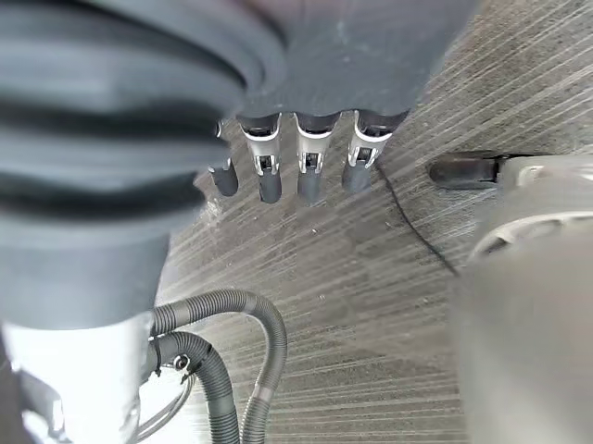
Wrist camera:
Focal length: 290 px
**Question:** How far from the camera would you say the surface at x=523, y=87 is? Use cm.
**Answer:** 47.7 cm

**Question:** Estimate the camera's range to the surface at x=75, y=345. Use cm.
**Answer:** 6.3 cm

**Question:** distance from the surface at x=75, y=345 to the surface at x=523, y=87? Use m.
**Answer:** 0.664 m

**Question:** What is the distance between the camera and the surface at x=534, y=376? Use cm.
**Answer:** 13.1 cm

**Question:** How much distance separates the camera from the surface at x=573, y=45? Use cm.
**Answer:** 43.3 cm

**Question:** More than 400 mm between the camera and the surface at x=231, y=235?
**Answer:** yes

